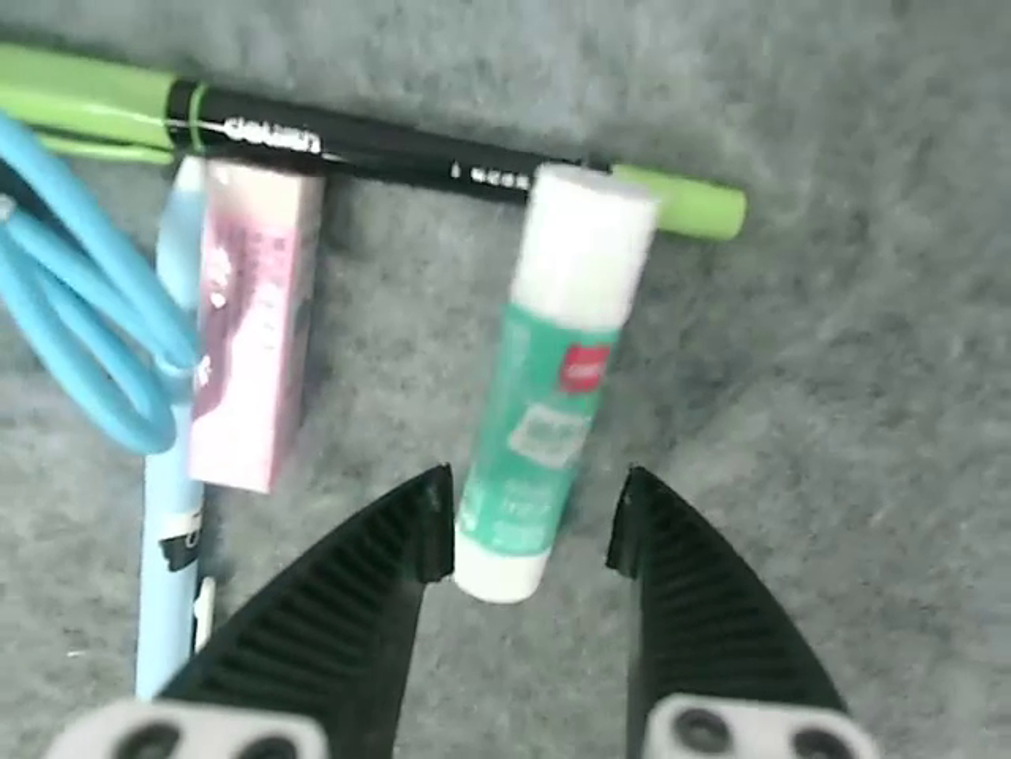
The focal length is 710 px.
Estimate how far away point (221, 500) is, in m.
0.17
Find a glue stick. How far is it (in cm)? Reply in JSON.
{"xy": [553, 381], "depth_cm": 12.5}
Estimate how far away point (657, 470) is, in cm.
16.3
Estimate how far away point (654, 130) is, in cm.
14.2
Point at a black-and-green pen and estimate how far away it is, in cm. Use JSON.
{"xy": [397, 151], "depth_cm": 13.2}
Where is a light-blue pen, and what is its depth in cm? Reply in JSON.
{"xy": [166, 587], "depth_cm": 16.6}
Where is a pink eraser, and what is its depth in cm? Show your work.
Pixel: (255, 324)
Endpoints: (236, 487), (266, 169)
Size in the image = sqrt((266 - 236)^2 + (487 - 169)^2) = 319 px
Real size ≈ 6.5 cm
Distance = focal length * real size / size in the image = 710 * 6.5 / 319 = 14.5 cm
